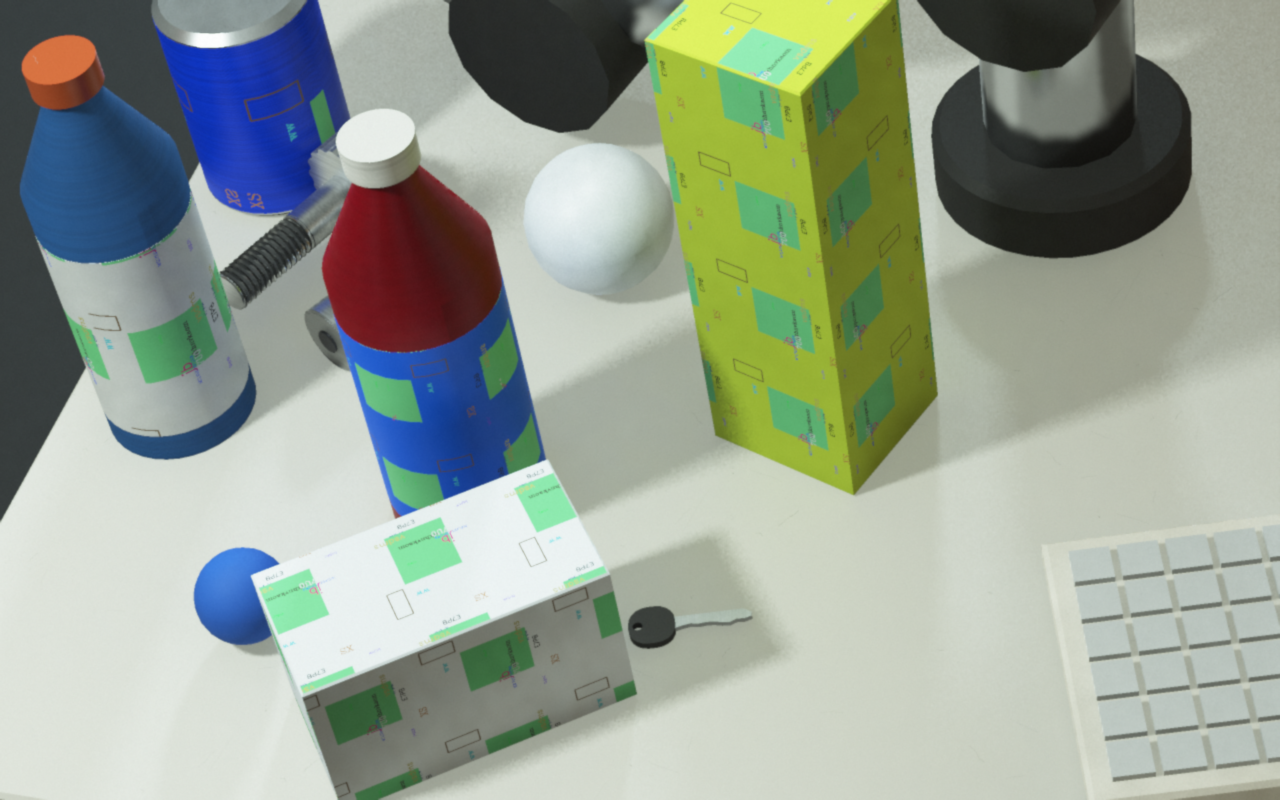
Prompt: Distance from camera to the can at column 253, row 94: does it exceed 3 meters? Return a boolean.
Response: false

Prompt: Give me the range from the camera to the ball at column 233, row 596. Give it in meters. Reply in plain English.
Response: Close to 1.21 meters.

Prompt: Please determine how far apart the can at column 253, row 94 and the key at column 667, row 625 are. Give it in meters. Reply in plain English.
Response: Around 0.33 meters.

Prompt: For the log: distance between the box at column 448, row 634 and the ball at column 233, row 596 (meters)? Reply in plain English.
Response: Somewhere around 0.12 meters.

